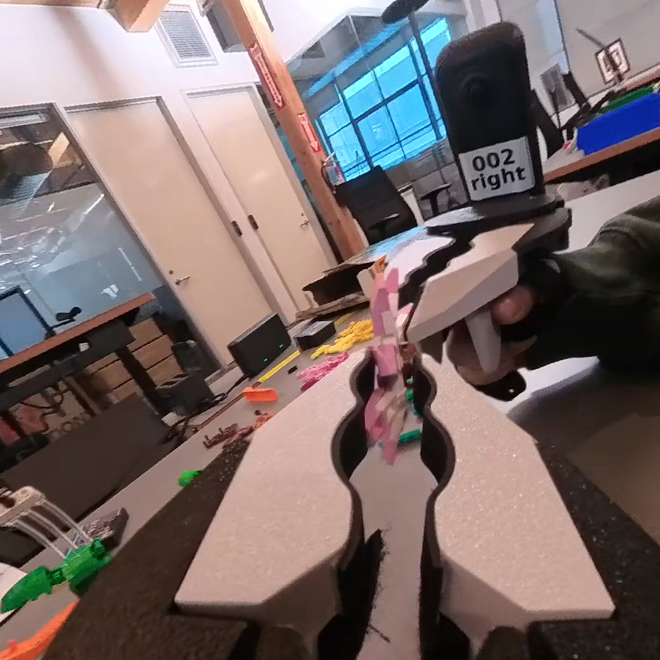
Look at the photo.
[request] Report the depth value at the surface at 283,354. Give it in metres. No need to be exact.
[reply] 0.72 m.
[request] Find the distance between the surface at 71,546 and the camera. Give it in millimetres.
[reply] 283 mm.
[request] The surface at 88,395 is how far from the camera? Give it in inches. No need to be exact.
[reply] 155 in.
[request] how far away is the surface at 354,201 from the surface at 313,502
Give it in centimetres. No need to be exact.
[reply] 300 cm.
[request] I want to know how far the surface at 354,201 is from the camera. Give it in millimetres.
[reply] 2960 mm.
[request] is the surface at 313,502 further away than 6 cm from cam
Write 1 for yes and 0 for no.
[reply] 1
